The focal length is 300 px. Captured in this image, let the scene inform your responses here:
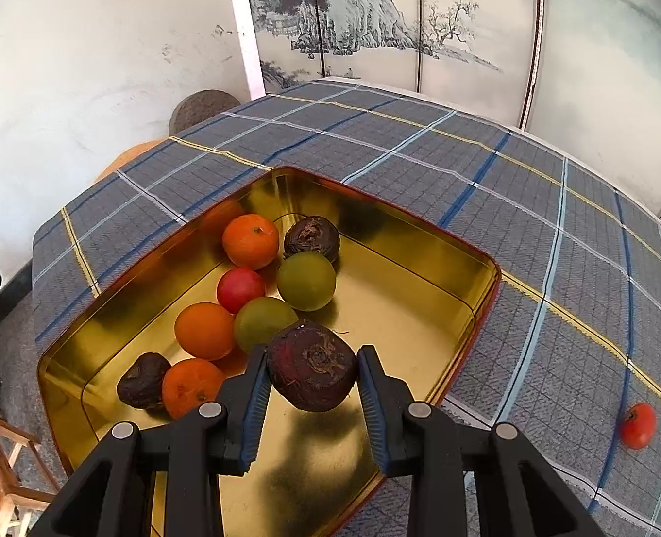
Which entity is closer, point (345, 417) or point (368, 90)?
point (345, 417)

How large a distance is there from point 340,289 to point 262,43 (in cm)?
167.9

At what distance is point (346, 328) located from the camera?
0.181 metres

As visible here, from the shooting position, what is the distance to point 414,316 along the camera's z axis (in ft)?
0.601

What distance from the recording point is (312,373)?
0.099 m

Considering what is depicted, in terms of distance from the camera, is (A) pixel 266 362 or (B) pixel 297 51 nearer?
(A) pixel 266 362

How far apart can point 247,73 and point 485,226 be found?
1.775 m

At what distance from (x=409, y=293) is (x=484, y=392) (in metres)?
0.082

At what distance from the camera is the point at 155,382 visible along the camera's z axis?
0.130 metres

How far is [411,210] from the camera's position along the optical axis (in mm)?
252

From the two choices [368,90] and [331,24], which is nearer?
[368,90]

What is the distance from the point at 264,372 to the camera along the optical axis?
0.099 metres

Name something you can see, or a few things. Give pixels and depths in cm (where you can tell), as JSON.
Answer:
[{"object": "small red fruit", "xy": [638, 426]}, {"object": "wooden stool", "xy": [1, 486]}, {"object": "dark brown fruit", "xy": [312, 366], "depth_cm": 10.0}, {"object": "gold tin tray", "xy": [414, 316], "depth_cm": 18.3}]

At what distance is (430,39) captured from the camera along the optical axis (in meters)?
0.770

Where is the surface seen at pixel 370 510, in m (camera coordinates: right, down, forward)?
(0.022, 0.118, 0.110)

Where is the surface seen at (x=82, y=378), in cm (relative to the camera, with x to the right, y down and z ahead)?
(-17.2, 7.6, 14.4)

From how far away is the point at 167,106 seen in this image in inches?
48.23

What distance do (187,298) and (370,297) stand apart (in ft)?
0.425
